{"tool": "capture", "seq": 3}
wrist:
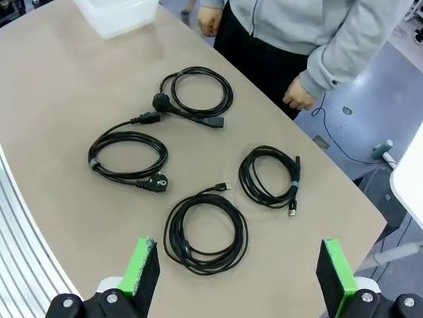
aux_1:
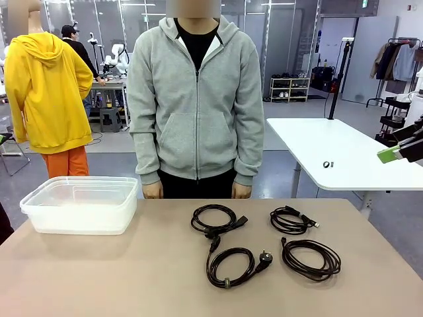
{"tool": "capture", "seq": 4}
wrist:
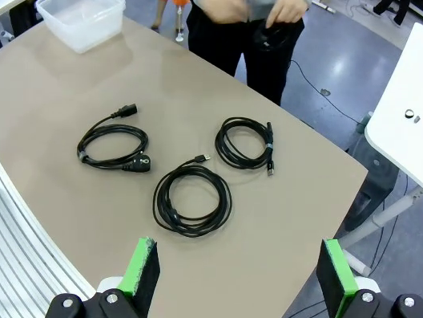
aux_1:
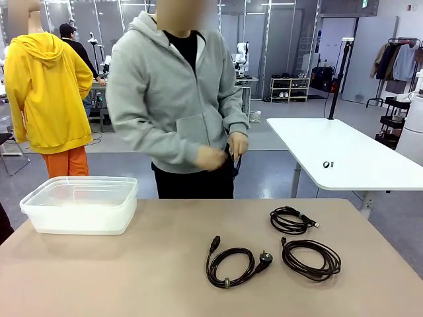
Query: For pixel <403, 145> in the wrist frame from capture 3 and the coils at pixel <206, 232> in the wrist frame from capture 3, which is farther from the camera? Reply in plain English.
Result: Farther: pixel <403, 145> in the wrist frame from capture 3
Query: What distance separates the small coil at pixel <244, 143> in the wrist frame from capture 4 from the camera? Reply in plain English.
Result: Looks like 65.7cm.
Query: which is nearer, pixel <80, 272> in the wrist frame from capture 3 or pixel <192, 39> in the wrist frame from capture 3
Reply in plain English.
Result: Closer: pixel <80, 272> in the wrist frame from capture 3
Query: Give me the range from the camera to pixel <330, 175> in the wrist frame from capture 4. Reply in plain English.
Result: Its depth is about 62.8cm.
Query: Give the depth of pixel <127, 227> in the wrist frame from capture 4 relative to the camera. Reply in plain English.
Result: It's roughly 53.3cm from the lens.
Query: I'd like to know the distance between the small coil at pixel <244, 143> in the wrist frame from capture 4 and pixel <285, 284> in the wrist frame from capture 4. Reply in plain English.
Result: That's roughly 32.1cm.
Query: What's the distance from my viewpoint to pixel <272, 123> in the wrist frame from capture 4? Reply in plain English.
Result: 69.4cm.
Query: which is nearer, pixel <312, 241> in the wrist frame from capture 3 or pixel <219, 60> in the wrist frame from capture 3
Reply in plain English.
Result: I'd say pixel <312, 241> in the wrist frame from capture 3.
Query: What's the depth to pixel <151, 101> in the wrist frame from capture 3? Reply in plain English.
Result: About 65.1cm.
